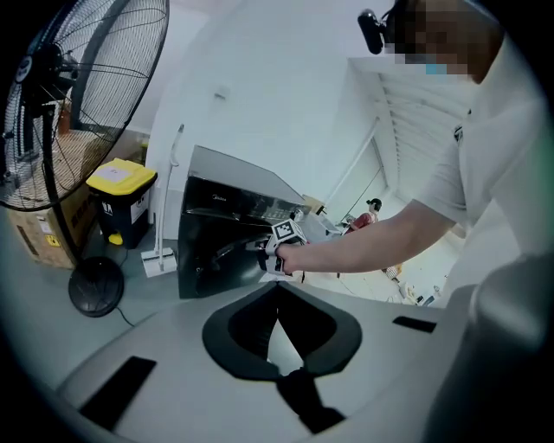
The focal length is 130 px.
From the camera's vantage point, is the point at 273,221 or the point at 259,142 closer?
the point at 273,221

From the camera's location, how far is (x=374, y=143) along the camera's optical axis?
199.1 cm

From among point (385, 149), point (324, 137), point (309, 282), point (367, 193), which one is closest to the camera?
point (324, 137)

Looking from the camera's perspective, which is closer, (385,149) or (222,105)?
(222,105)

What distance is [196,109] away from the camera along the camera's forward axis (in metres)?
0.648

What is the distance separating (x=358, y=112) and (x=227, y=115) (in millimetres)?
1646

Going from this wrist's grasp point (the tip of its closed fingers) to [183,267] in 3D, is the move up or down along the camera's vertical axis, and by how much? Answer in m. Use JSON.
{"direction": "down", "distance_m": 0.172}

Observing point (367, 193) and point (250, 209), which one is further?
point (367, 193)

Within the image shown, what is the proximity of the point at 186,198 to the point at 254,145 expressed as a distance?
0.891m

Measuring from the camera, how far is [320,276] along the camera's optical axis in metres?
2.087

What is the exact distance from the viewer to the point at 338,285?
6.800 feet

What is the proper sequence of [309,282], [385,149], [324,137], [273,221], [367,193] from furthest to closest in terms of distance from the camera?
[367,193] > [385,149] > [309,282] > [324,137] > [273,221]

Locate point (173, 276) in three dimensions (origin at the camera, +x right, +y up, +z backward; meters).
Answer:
(-0.747, -0.412, -0.762)

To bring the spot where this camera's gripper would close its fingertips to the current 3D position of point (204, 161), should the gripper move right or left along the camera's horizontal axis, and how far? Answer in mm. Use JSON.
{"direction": "left", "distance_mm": 295}

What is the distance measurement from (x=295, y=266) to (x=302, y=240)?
0.087 m

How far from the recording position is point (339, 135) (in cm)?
137.4

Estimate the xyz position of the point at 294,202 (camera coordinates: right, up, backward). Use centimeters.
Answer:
(8.3, 8.2, -58.5)

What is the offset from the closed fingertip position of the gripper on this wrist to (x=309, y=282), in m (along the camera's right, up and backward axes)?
(0.492, -0.898, -1.732)

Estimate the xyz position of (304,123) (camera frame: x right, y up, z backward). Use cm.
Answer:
(27.0, 94.3, -108.9)

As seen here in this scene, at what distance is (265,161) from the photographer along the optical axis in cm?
117.3

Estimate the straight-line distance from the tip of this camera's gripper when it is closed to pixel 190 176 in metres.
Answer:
0.370

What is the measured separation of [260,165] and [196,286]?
1099mm

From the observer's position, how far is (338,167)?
5.751ft

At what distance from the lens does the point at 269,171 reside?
0.940m

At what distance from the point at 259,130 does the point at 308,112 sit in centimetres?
54.0

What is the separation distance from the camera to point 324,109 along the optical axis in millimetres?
1066

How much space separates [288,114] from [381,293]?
405.7cm
